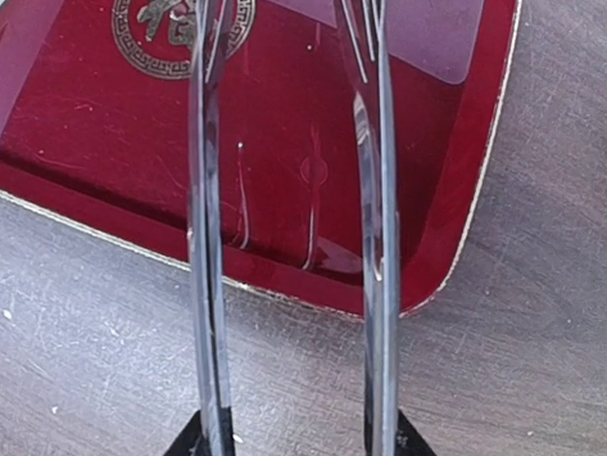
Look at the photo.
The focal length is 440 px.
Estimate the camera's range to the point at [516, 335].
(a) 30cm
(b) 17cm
(b)
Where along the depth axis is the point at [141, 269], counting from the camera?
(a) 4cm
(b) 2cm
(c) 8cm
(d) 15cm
(d)
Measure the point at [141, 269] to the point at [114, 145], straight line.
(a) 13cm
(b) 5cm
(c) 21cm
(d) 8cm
(b)
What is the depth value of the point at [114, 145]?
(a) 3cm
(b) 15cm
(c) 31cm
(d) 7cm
(b)
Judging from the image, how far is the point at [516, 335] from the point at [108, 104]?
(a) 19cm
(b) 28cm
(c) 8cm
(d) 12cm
(a)
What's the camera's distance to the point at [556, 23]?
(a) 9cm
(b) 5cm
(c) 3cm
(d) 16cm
(d)
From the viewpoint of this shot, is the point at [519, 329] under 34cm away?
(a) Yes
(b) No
(a)
